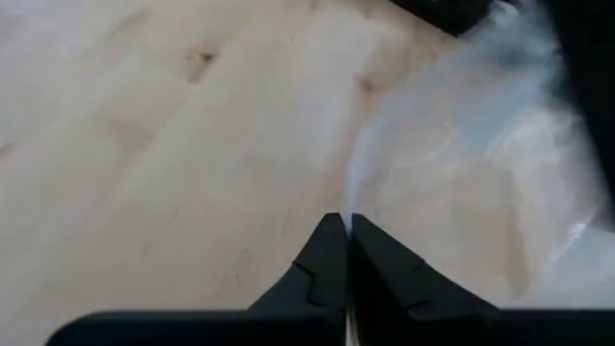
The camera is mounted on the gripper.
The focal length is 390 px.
What's the distance between the spot at 590,46 and the table seen at 164,160? Roughly is fine.
Around 17 centimetres

What's the distance between the spot at 175,289 and the spot at 411,286? Roughly is fine.
Around 12 centimetres

What's the distance between the spot at 261,90 and the spot at 215,37? Roughly is fine.
Around 5 centimetres

What's the distance between the spot at 55,70 and the spot at 403,232? Roughly is fine.
Around 21 centimetres

From this vantage point, how far off is the table seen at 164,160? Roughly is fine.
Around 19 centimetres

Compute the depth of the spot at 55,70 in camera coordinates. Roughly is fine.
Around 19 centimetres

Relative to the spot at 411,286, how far back does the spot at 403,232 sit? Roughly is fine.
Around 16 centimetres

Of the two, the spot at 590,46 and the spot at 175,289, which one is farther back?
The spot at 175,289

